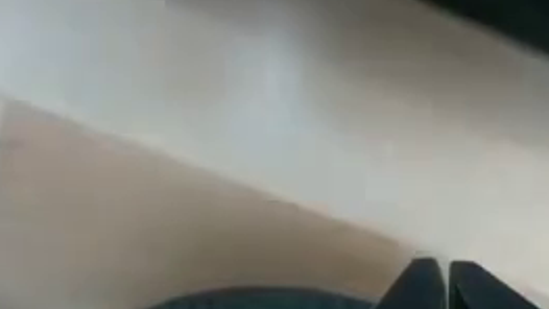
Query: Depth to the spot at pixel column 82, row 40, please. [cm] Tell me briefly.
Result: Roughly 14 centimetres from the viewpoint.
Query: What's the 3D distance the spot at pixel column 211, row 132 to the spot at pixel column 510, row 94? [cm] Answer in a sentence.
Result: I'd say 6 centimetres.
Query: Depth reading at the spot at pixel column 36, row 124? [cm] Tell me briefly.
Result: 15 centimetres from the camera.
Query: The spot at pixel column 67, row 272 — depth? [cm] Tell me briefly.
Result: 17 centimetres from the camera.
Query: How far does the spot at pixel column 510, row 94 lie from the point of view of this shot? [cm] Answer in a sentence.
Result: That's 13 centimetres.
